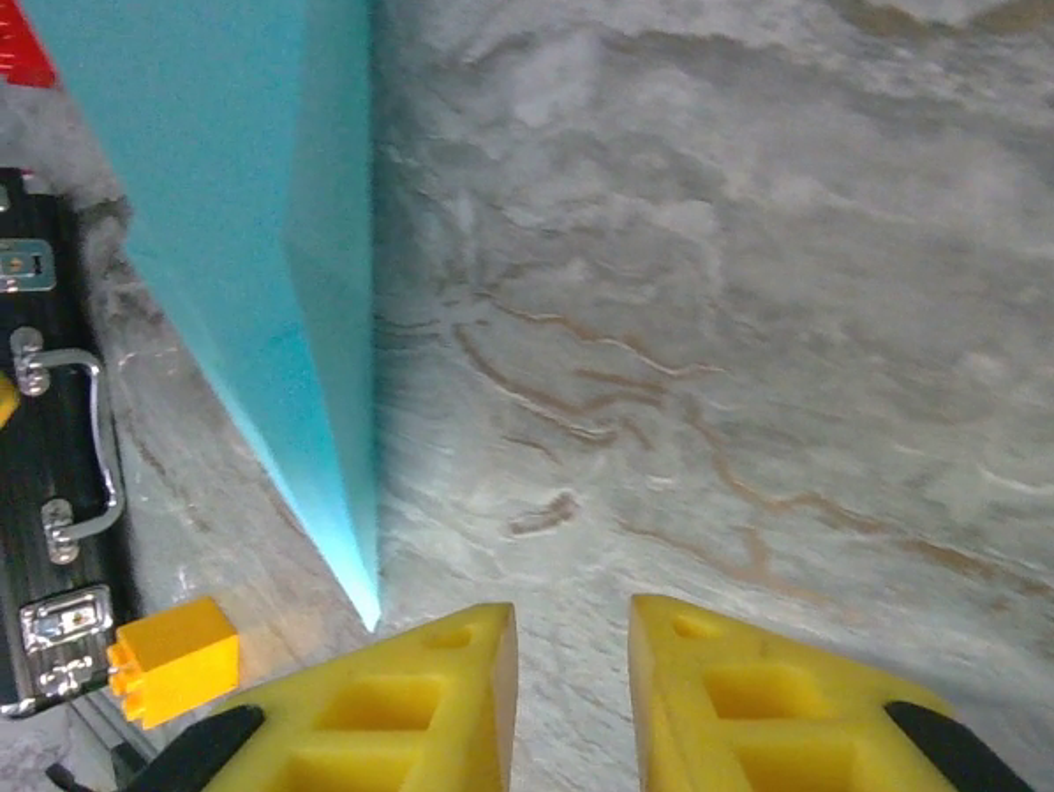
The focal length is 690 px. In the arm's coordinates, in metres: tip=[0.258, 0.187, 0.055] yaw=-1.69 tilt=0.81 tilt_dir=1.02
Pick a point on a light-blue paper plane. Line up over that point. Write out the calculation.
Light-blue paper plane: at (252, 224)
Spot straight below the gripper: (733, 544)
Error right in the picture ~ -0.108 m
Error up in the picture ~ 0.063 m
Picture right, in the arm's axes = (cos(yaw), sin(yaw)) = (cos(-1.69), sin(-1.69)) = (-0.119, -0.993)
Picture up, in the arm's axes = (-sin(yaw), cos(yaw)) = (0.993, -0.119)
Move = error right * picture right + error up * picture up = -0.108 * (-0.119, -0.993) + 0.063 * (0.993, -0.119) = (0.075, 0.100) m
Target = tip + move = (0.258, 0.187) + (0.075, 0.100) = (0.333, 0.287) m
Length of the move = sqrt(0.075**2 + 0.100**2) = 0.125 m
Lined up to begin with (within 0.02 m)? 0.125 >= 0.02, so no
